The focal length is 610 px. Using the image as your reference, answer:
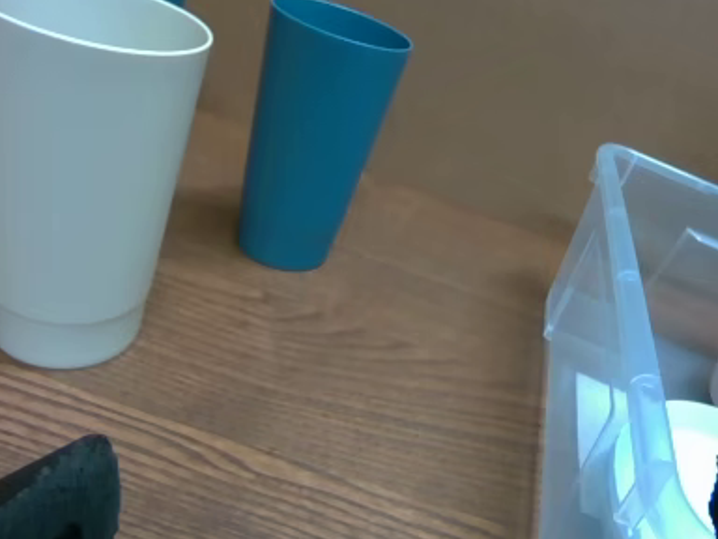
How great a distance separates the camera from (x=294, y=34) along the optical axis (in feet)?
1.117

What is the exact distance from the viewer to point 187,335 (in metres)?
0.350

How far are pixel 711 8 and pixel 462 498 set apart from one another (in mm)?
453

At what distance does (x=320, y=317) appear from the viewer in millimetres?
398

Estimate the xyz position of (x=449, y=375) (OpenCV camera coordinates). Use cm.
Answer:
(5.8, 6.7, 38.4)

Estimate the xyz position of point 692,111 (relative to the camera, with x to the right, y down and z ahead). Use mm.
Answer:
(307, -145, 524)

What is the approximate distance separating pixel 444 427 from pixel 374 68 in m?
0.209

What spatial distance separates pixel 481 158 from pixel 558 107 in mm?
87

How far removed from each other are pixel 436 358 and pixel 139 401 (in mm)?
181

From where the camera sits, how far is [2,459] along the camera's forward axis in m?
0.262

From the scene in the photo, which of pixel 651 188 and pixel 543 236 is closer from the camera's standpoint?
pixel 651 188

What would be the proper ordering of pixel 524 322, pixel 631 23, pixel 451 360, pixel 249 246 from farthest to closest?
1. pixel 631 23
2. pixel 524 322
3. pixel 249 246
4. pixel 451 360

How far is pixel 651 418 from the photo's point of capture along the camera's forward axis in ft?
0.589

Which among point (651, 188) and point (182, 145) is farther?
point (651, 188)

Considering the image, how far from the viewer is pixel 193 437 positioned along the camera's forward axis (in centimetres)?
29.5

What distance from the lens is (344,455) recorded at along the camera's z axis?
0.310 m

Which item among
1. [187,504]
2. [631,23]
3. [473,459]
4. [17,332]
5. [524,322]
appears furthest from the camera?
[631,23]

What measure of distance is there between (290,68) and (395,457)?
0.732 ft

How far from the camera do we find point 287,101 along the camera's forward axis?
1.185 feet

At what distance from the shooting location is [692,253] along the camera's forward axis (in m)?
0.461

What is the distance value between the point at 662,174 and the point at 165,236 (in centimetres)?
36.6

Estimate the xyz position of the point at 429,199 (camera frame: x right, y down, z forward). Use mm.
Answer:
(71, -70, 601)

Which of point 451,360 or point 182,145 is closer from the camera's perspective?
point 182,145
